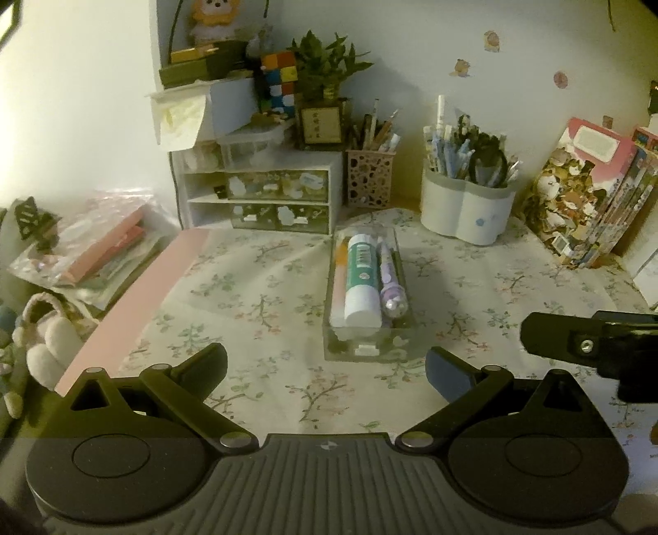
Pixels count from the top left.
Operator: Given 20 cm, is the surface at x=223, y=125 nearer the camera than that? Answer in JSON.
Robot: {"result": false}
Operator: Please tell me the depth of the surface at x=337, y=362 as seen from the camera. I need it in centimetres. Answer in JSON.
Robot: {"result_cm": 25.4}
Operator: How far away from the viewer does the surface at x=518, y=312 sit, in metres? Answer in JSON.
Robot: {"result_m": 0.290}
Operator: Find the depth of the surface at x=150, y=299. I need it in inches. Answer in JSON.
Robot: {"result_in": 12.6}
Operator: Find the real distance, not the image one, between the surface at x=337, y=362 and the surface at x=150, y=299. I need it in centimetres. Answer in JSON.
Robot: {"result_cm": 23.3}
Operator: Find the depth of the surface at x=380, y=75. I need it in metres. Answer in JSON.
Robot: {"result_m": 0.399}
